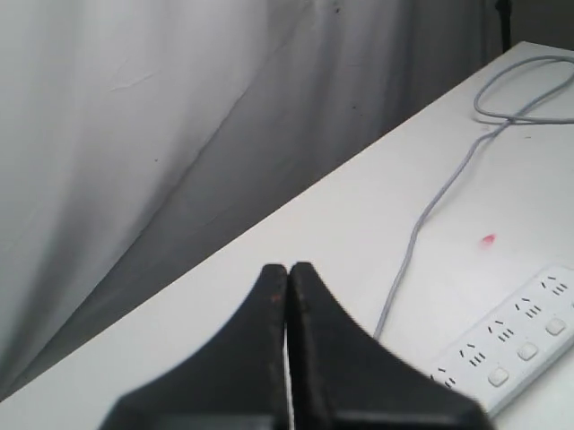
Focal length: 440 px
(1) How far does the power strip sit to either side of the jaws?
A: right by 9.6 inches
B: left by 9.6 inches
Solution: A
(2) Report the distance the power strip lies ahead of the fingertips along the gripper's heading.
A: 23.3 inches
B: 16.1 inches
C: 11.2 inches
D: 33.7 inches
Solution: C
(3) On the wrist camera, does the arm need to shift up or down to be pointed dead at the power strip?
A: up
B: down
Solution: B
